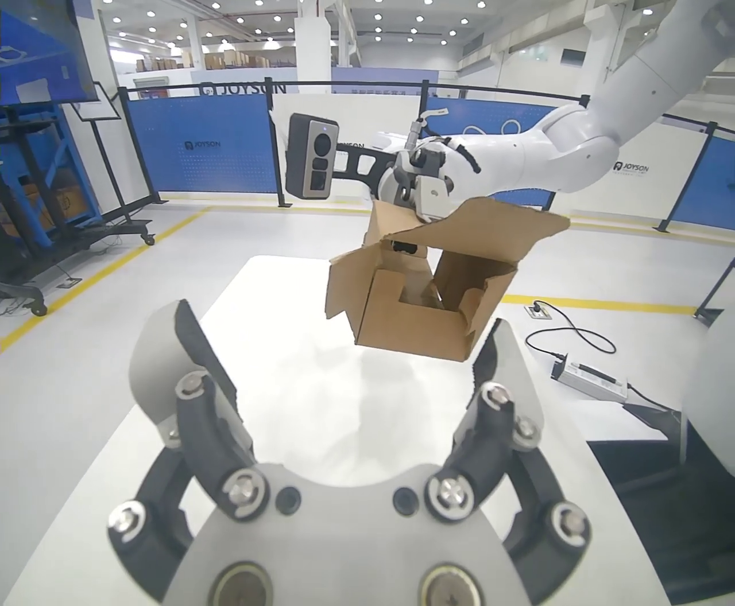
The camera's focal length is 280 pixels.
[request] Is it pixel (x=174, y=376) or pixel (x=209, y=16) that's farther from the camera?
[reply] pixel (x=209, y=16)
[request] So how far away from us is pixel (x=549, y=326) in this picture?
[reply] about 4.9 feet
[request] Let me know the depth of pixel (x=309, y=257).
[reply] about 6.9 feet
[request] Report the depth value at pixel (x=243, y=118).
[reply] about 8.7 feet
